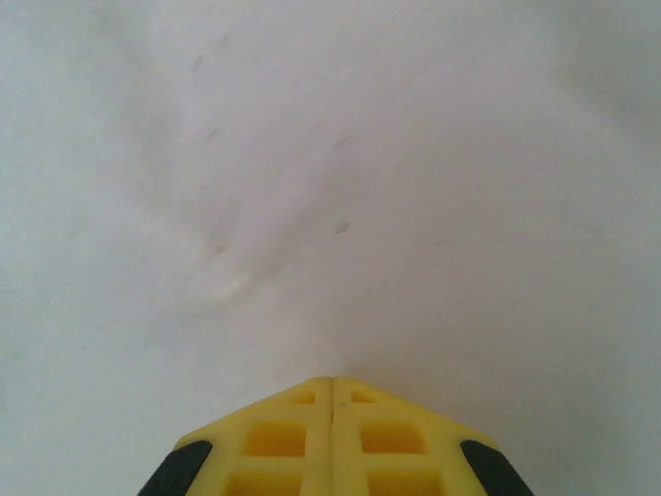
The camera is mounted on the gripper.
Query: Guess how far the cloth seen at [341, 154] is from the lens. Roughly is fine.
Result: 11 cm
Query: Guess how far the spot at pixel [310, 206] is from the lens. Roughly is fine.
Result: 11 cm
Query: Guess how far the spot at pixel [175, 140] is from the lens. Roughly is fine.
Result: 11 cm
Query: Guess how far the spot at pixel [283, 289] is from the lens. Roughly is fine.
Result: 12 cm
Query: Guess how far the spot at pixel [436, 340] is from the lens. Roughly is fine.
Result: 11 cm
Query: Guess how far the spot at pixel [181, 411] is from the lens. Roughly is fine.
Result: 13 cm
